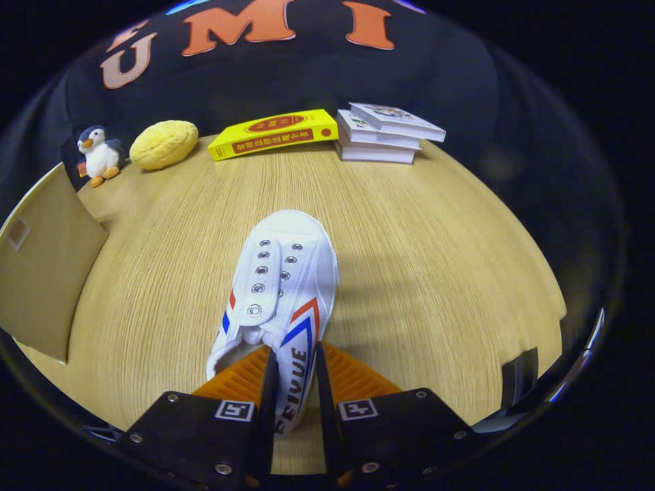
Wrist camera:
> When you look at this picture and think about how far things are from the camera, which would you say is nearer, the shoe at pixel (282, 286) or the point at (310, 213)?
shoe at pixel (282, 286)
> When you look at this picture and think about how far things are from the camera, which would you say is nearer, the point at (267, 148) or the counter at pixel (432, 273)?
counter at pixel (432, 273)
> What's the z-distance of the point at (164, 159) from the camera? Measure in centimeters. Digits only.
36
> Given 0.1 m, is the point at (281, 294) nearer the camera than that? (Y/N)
N
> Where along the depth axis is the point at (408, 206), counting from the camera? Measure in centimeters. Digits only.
30
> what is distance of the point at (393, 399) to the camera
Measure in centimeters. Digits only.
7
